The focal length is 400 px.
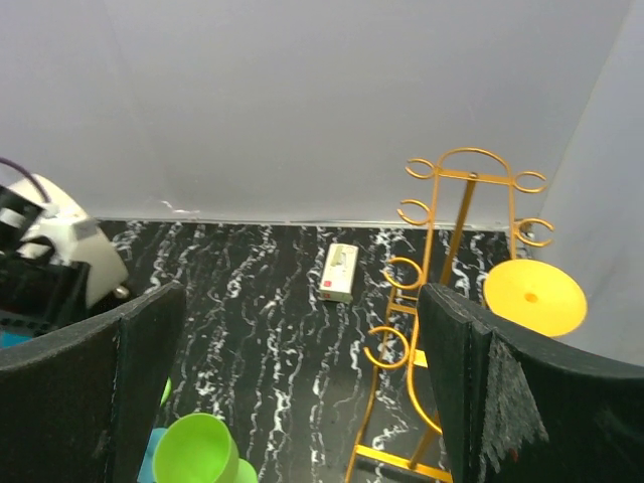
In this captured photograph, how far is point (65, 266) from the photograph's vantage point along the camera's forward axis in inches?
18.56

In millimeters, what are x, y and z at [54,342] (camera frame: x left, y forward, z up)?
(59, 86, -21)

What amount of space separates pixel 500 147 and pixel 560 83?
0.136 m

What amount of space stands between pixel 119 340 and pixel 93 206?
3.355ft

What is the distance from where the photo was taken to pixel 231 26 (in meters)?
0.629

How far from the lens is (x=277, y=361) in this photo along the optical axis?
660 millimetres

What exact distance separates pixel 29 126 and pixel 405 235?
0.816 meters

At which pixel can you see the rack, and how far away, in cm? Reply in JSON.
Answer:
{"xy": [460, 223], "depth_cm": 48.2}

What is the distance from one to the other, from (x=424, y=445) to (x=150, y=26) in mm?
732

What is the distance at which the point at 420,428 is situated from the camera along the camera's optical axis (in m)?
0.569

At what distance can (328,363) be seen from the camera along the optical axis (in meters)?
0.650

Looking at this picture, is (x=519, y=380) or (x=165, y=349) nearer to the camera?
(x=519, y=380)

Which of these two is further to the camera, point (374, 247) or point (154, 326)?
point (374, 247)

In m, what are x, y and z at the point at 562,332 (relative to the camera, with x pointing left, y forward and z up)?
(-0.178, 0.290, -0.064)

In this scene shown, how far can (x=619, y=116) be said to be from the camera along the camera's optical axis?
0.524 metres

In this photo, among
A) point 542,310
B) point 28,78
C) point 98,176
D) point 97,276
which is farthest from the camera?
point 98,176

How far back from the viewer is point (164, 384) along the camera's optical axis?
126mm

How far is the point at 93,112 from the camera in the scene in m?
0.775
